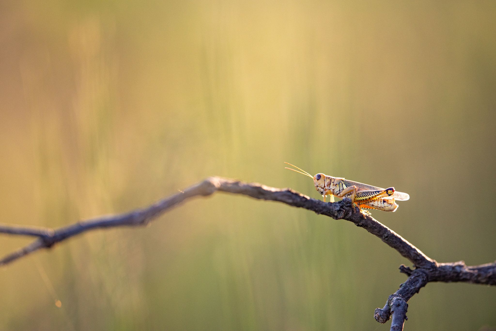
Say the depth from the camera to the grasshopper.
12.8 cm
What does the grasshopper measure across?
0.8 cm
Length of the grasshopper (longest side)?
4.6 cm
